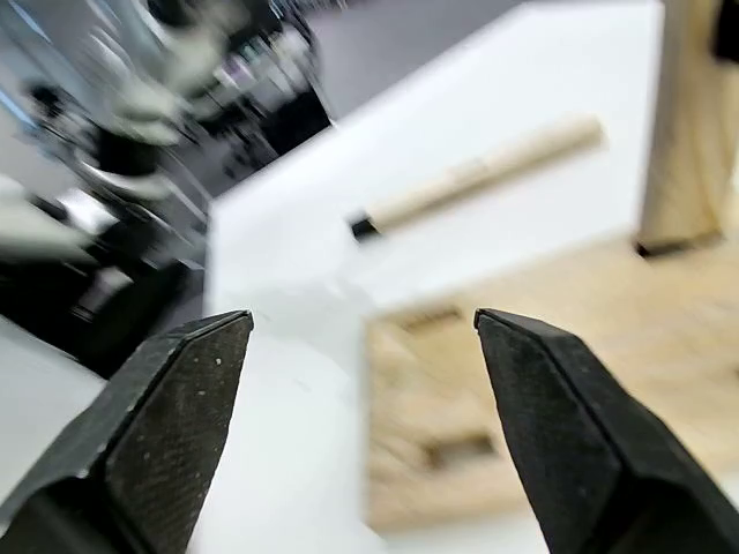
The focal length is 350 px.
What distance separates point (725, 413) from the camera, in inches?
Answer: 5.4 in
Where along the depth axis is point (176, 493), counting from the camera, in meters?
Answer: 0.064 m
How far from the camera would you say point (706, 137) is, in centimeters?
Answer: 15.3 cm
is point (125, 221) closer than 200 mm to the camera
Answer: No
